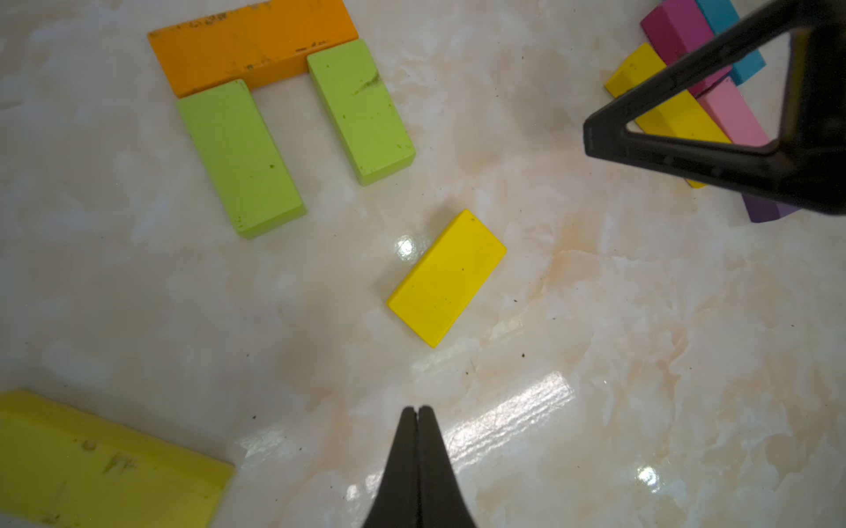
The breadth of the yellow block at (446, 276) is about 0.031m.
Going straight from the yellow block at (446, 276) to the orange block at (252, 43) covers 0.134m.
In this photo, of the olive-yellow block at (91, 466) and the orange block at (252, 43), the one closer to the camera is the olive-yellow block.
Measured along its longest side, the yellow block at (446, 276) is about 0.059m.
